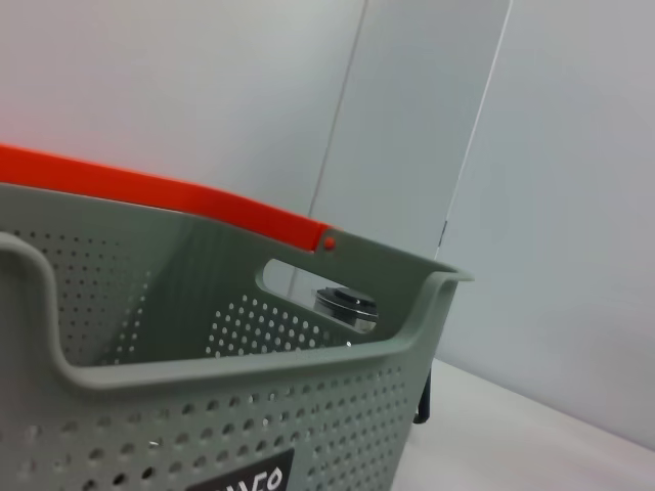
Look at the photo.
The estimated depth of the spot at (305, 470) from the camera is 10.7 inches.
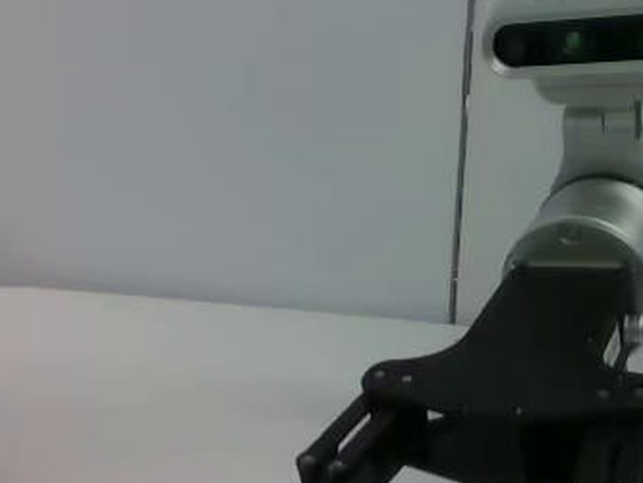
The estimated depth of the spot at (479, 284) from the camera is 35.9 inches.
